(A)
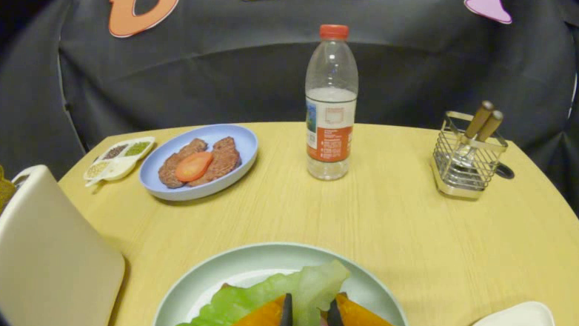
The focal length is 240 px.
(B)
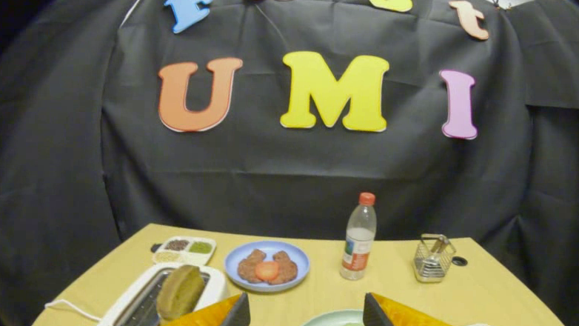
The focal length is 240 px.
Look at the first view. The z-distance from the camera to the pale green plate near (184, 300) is 16 cm.
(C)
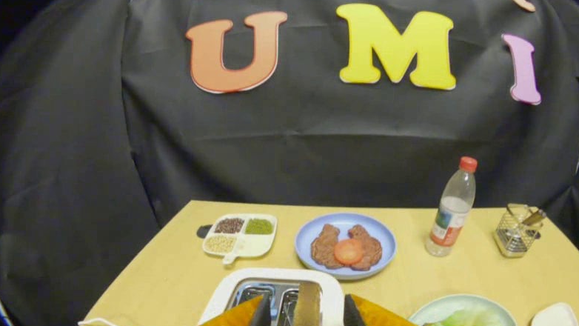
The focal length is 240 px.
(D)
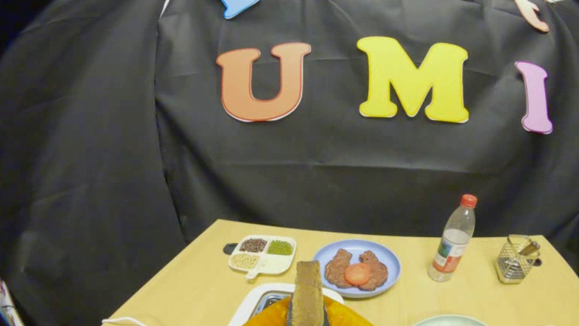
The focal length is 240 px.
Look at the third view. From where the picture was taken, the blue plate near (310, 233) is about 48 cm away.
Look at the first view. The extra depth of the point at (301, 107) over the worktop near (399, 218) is 36 cm.
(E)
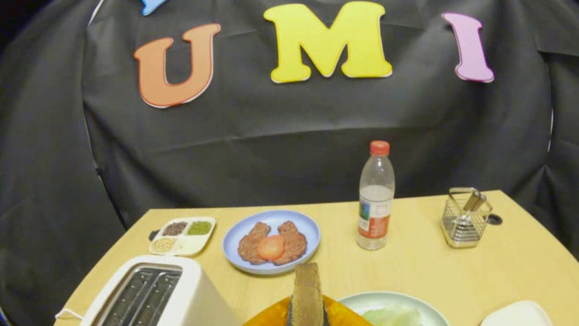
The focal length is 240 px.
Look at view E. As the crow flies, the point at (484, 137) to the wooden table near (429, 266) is 61 cm.
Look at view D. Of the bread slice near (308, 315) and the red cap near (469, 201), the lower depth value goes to the bread slice.
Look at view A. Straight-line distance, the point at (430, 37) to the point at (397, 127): 31 cm.
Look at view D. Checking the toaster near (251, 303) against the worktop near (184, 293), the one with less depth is the toaster.
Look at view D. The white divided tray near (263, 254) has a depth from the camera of 53 cm.
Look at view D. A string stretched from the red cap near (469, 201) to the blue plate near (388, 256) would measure 25 cm.
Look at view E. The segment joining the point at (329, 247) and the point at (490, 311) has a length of 35 cm.
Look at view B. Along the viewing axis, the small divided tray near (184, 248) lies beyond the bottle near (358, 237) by 9 cm.
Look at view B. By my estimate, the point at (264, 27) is 74 cm from the camera.
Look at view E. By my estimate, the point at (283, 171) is 73 cm from the camera.
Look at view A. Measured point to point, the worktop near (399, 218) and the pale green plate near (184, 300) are 26 cm apart.
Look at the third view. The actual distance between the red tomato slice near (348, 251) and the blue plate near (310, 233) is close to 10 cm.
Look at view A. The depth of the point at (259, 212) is 29 cm.
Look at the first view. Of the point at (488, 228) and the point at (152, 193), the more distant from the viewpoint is the point at (152, 193).
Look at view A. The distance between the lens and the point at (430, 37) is 45 cm.
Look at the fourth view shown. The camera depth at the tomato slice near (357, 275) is 42 cm.
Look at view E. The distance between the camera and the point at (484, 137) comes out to 62 cm.
